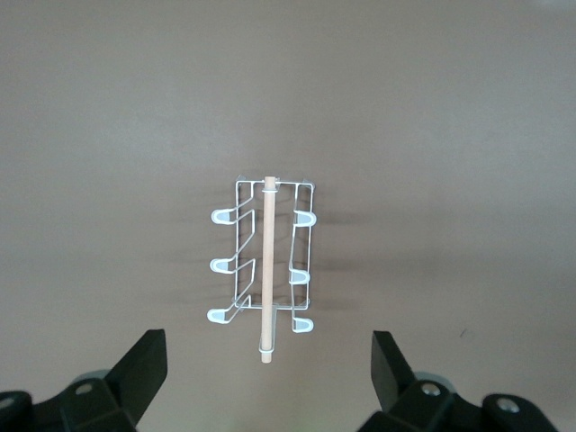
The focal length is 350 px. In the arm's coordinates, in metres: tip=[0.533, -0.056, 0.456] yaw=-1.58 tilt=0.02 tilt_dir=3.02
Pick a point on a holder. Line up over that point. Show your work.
Holder: at (266, 270)
Going straight down, the gripper lands at: (285, 227)
Offset right in the picture ≈ -0.023 m
Offset up in the picture ≈ -0.033 m
Picture right, in the arm's axes = (cos(yaw), sin(yaw)) = (cos(-1.58), sin(-1.58)) = (-0.009, -1.000)
Picture up, in the arm's axes = (-sin(yaw), cos(yaw)) = (1.000, -0.009)
Move = offset right * picture right + offset up * picture up = -0.023 * (-0.009, -1.000) + (-0.033) * (1.000, -0.009) = (-0.033, 0.023) m
New position = tip + move = (0.533, -0.056) + (-0.033, 0.023) = (0.500, -0.033) m
Length of the move = sqrt((-0.033)^2 + 0.023^2) = 0.040 m
Lined up before moving (within 0.02 m)? 0.040 >= 0.02, so no
